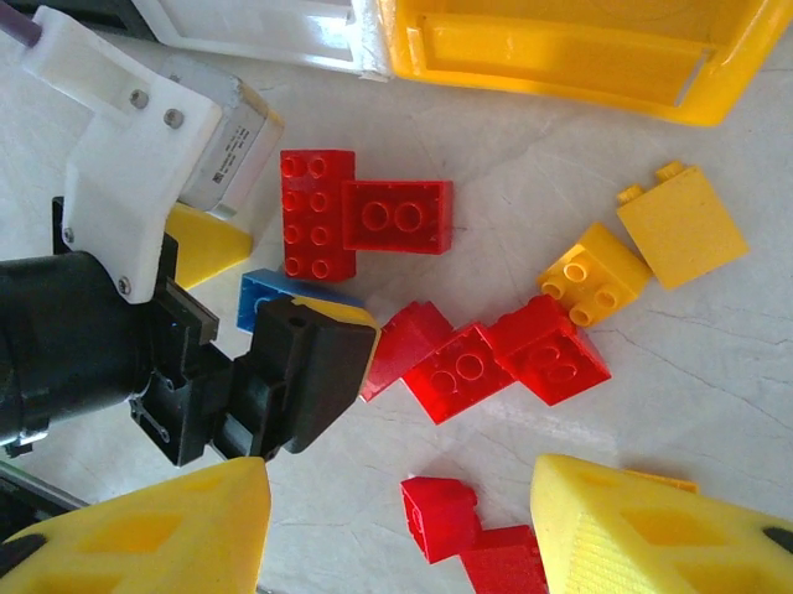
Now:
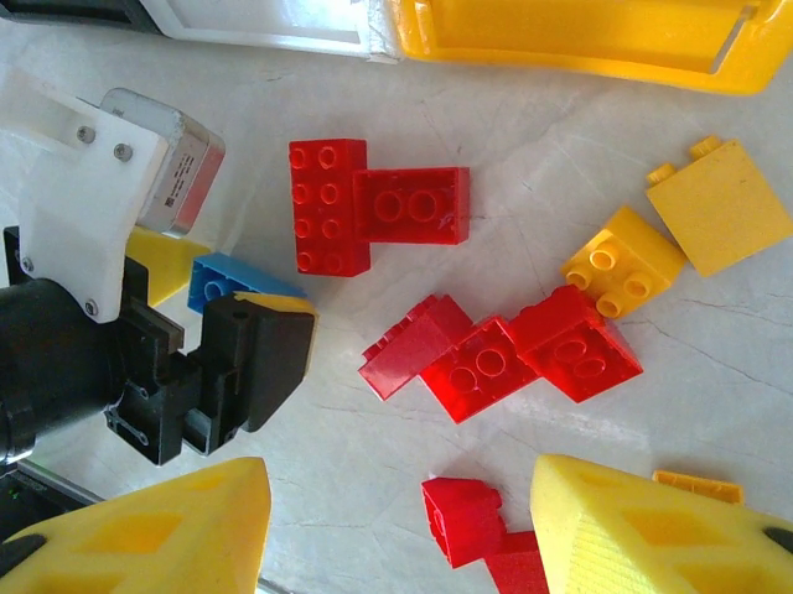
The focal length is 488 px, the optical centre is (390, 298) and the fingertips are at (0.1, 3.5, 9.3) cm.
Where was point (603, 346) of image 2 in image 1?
[574, 353]
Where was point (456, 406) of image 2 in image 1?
[436, 408]
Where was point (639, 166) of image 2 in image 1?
[611, 186]
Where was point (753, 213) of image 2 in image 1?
[711, 233]
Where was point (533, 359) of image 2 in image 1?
[510, 364]
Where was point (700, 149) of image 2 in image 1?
[665, 173]
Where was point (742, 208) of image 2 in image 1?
[702, 228]
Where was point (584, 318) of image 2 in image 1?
[558, 326]
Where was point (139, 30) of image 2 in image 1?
[134, 36]
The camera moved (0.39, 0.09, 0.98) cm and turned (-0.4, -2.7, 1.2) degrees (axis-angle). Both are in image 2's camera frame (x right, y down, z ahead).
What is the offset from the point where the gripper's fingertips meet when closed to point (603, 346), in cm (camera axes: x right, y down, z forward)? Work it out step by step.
In image 1: (574, 353)
Lens distortion: small
Corrected for the turn = (574, 353) rotated by (0.4, 2.7, -1.2) degrees = (602, 346)
Disparity in x = 602 - 603 = -1 px, too small to triangulate
Depth ~ 19.8 cm
Right of the camera = (x - centre x) * depth / focal length = (603 - 390) * 19.8 / 488 = 8.6 cm
Down from the camera = (y - centre y) * depth / focal length = (346 - 298) * 19.8 / 488 = 1.9 cm
Offset = (right, down, depth) - fingertips = (8.6, 1.9, 19.8) - (0.1, 3.5, 9.3) = (8.5, -1.6, 10.5) cm
Would the fingertips close on that exact spot? no
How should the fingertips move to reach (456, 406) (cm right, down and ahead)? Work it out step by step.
In image 1: (436, 408)
Lens distortion: small
Corrected for the turn = (436, 408) rotated by (0.4, 2.7, -1.2) degrees = (462, 404)
Disparity in x = 462 - 456 = 6 px, too small to triangulate
Depth ~ 22.2 cm
Right of the camera = (x - centre x) * depth / focal length = (456 - 390) * 22.2 / 488 = 3.0 cm
Down from the camera = (y - centre y) * depth / focal length = (406 - 298) * 22.2 / 488 = 4.9 cm
Offset = (right, down, depth) - fingertips = (3.0, 4.9, 22.2) - (0.1, 3.5, 9.3) = (2.9, 1.4, 12.9) cm
Would the fingertips close on that exact spot? no
